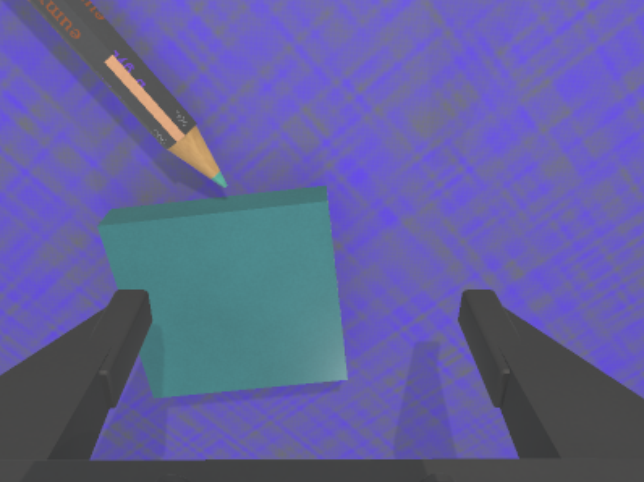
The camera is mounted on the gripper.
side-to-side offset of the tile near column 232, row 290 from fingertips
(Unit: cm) 1.9 centimetres left
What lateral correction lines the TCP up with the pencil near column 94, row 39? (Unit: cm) 4.4 centimetres left
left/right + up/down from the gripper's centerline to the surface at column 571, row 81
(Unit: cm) 6.3 centimetres right, then 4.6 centimetres up
